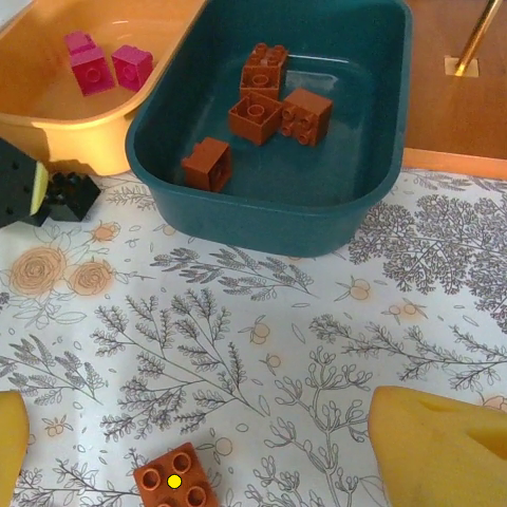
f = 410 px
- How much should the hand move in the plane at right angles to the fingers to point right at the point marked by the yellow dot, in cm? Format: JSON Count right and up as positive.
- {"right_cm": -0.9, "up_cm": -10.8}
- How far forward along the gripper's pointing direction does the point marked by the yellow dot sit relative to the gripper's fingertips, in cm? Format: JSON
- {"estimate_cm": 6.1}
